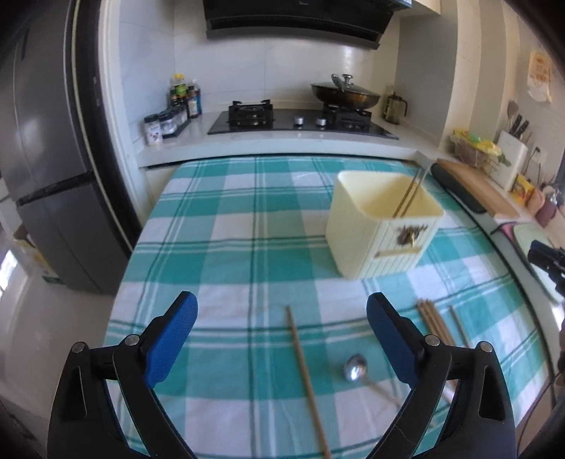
What depth would a depth sensor at the camera report for the point at (263,63)? 87 cm
Which is nearer in depth, the point at (399,148) or the point at (173,355)? the point at (173,355)
Let me know the depth of the point at (456,309). 27 cm
Tell me how far into the scene the point at (166,114) sits, measured from the camera. 63 cm
The point at (334,246) — depth? 35 cm
